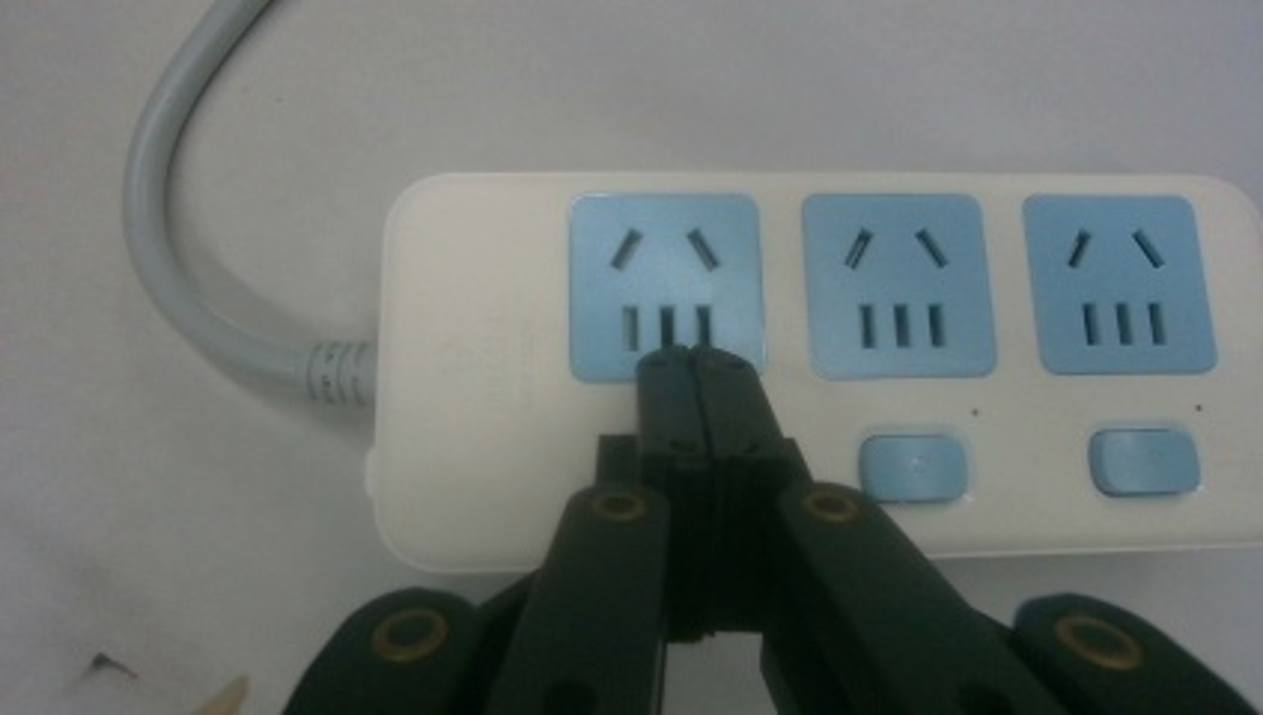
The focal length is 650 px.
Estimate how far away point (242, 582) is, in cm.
12.9
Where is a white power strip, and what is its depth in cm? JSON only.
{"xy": [1055, 424], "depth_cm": 11.2}
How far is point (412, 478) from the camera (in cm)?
10.7
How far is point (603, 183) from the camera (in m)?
0.115
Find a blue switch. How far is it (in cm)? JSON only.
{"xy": [1142, 460], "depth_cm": 11.1}
